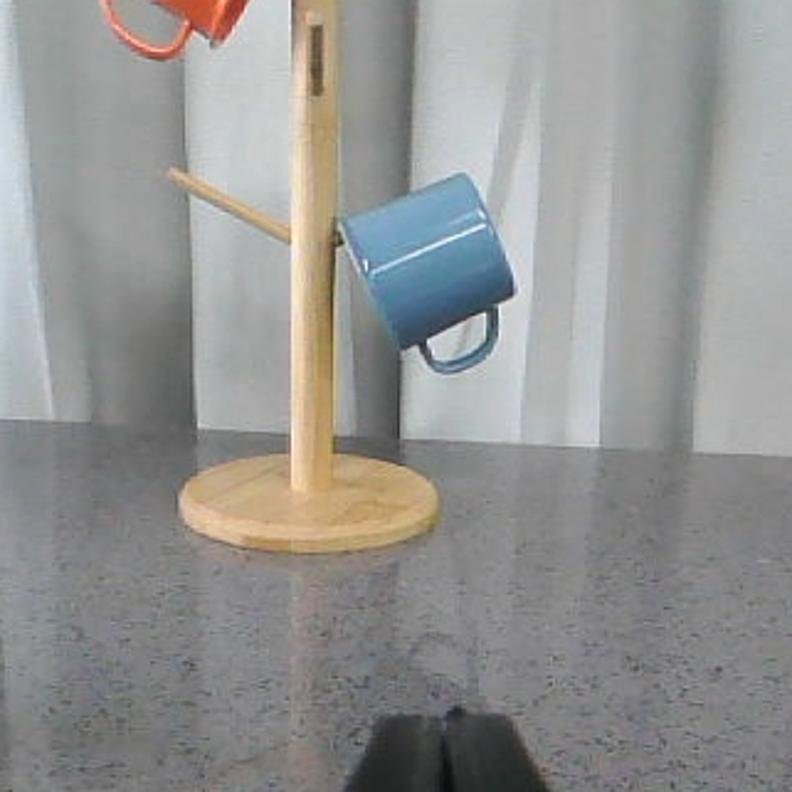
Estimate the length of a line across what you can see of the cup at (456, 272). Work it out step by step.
True size ≈ 6.7 cm
Endpoints: (376, 305), (504, 254)
Size in pixels = √((504 − 376)² + (305 − 254)²) = 138 px
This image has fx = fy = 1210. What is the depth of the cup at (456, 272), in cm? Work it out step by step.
Distance from the camera = focal length × true size ÷ size in pixels = 1210 × 6.7 ÷ 138 = 58.7 cm
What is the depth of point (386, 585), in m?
0.538
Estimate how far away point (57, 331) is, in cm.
76.6
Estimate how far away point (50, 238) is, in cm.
74.5
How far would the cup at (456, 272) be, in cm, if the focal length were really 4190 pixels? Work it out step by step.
Distance from the camera = focal length × true size ÷ size in pixels = 4190 × 6.7 ÷ 138 = 203.4 cm
